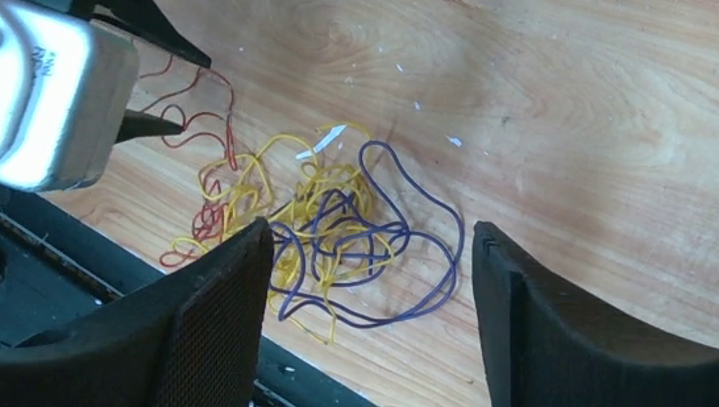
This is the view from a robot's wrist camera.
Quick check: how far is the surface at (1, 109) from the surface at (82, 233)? 27.3 centimeters.
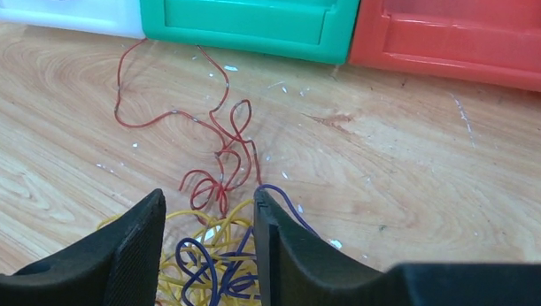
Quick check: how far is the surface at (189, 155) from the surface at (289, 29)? 9.3 centimeters.
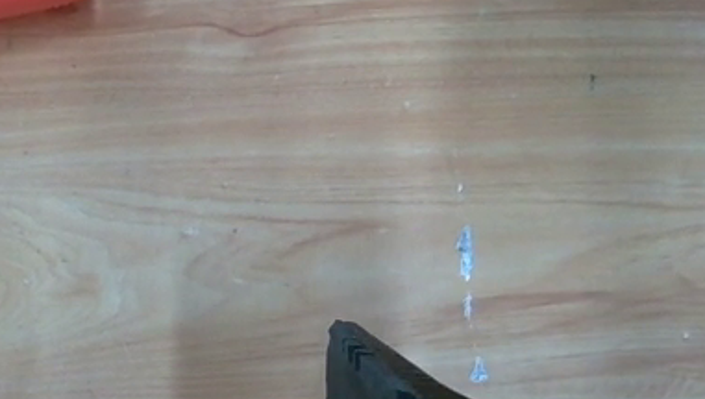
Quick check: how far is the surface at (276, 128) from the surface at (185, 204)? 3.5 centimeters.
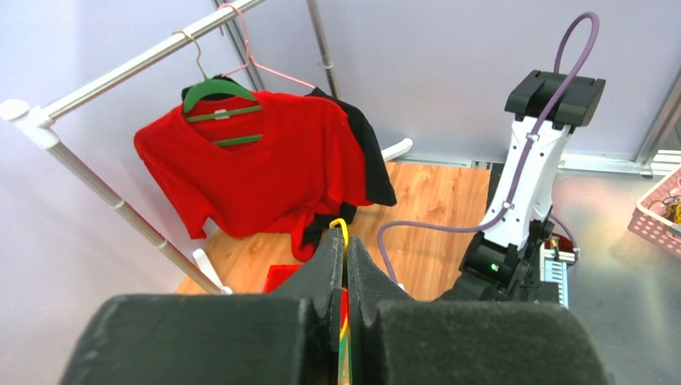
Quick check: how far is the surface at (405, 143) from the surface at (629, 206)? 55.6 centimeters.
